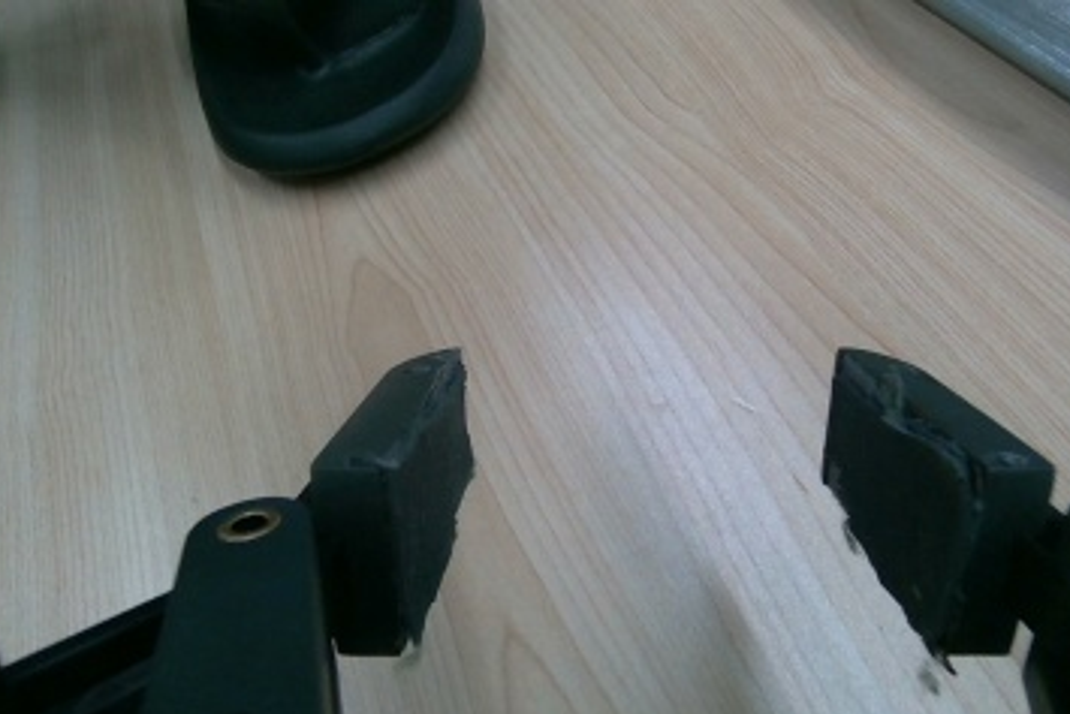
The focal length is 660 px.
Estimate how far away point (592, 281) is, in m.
0.204
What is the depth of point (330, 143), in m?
0.225
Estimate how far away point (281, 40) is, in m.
0.246
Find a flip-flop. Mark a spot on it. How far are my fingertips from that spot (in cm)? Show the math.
Where the fingertips would meet: pixel (647, 399), depth ~ 11.2 cm
Flip-flop: pixel (333, 76), depth ~ 24.1 cm
Forward = object depth - fingertip depth = 24.1 - 11.2 = 12.9 cm
Right of the fingertips ~ -10.6 cm
Down from the fingertips ~ -11.2 cm
Distance = sqrt(forward**2 + right**2 + down**2) = sqrt(12.9**2 + (-10.6)**2 + (-11.2)**2) = 20.1 cm
